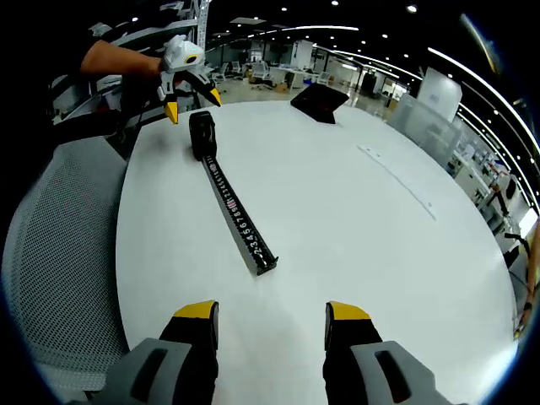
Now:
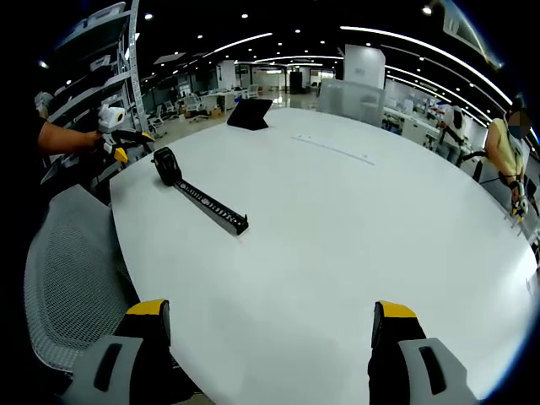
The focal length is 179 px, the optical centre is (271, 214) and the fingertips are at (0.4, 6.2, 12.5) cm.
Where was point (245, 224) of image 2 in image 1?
[272, 265]
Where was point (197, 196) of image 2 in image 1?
[224, 190]
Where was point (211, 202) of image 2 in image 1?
[238, 209]
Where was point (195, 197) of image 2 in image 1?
[221, 192]
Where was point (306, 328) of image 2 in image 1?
out of view
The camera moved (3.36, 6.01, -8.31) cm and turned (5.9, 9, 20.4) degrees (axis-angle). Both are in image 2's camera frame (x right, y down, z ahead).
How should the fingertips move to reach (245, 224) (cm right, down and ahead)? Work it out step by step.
Match in image 1: (272, 265)
Lens distortion: small
With the camera's turn undone = (272, 265) rotated by (-5.9, -9, -20.4) degrees = (266, 287)
Disparity in y = 287 − 224 = 63 px
Pixels from centre = 287 − 214 = 73 px
Depth = (focal length × move down − pixels from centre × move ahead) ÷ disparity = (179 × 6.01 − 73 × (-8.31)) ÷ 63 = (1075.79 − (-606.63)) ÷ 63 = 1682.42 ÷ 63 = 26.7 cm
Right of the camera = (x − centre x) × depth ÷ focal length = (245 − 271) × 26.7 ÷ 179 = -3.9 cm
Down from the camera = (y − centre y) × depth ÷ focal length = (224 − 214) × 26.7 ÷ 179 = 1.5 cm
From the fingertips = (right, down, depth) − fingertips = (-3.9, 1.5, 26.7) − (0.4, 6.2, 12.5) = (-4.3, -4.7, 14.2) cm
Would the fingertips close on that exact spot? no
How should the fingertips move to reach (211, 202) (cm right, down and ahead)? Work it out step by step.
Match in image 1: (238, 209)
Lens distortion: small
With the camera's turn undone = (238, 209) rotated by (-5.9, -9, -20.4) degrees = (212, 245)
Disparity in y = 245 − 202 = 43 px
Pixels from centre = 245 − 214 = 31 px
Depth = (focal length × move down − pixels from centre × move ahead) ÷ disparity = (179 × 6.01 − 31 × (-8.31)) ÷ 43 = (1075.79 − (-257.61)) ÷ 43 = 1333.4 ÷ 43 = 31.0 cm
Right of the camera ≈ -10.9 cm
Down from the camera ≈ -2.3 cm
From the fingertips = (right, down, depth) − fingertips = (-10.9, -2.3, 31.0) − (0.4, 6.2, 12.5) = (-11.3, -8.5, 18.5) cm
Would the fingertips close on that exact spot? no
